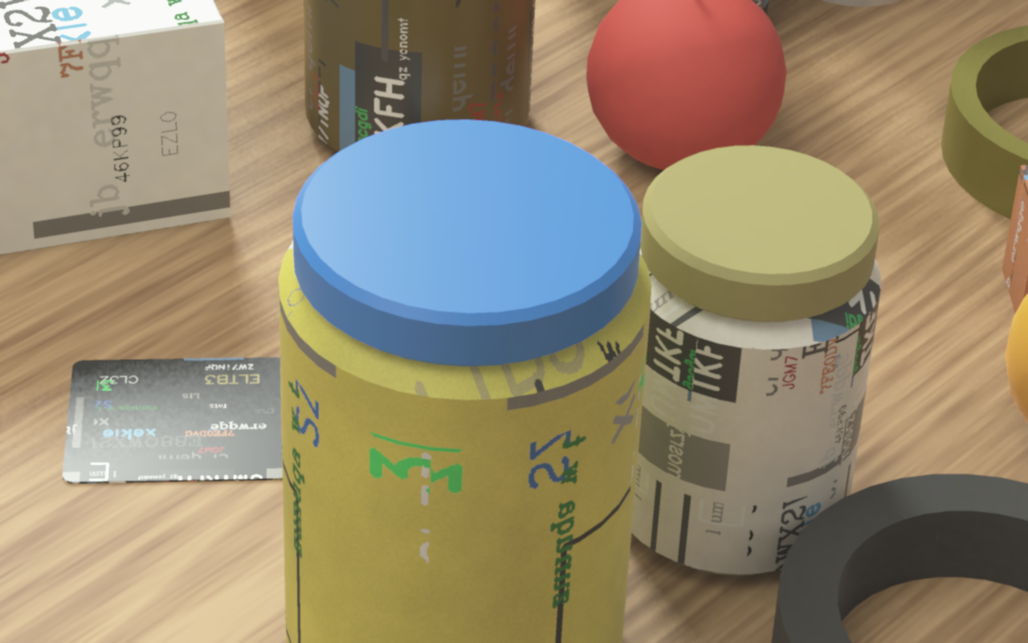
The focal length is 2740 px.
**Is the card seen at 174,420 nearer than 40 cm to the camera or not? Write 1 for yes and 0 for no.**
0

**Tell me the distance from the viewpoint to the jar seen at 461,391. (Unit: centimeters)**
60.5 cm.

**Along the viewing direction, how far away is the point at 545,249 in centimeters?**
61.7 cm.

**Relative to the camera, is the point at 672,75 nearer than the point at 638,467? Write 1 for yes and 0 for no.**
0

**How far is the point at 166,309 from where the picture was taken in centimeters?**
82.2 cm.

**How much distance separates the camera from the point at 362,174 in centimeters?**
63.8 cm.

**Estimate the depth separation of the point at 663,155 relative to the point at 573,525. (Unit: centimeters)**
22.5 cm.

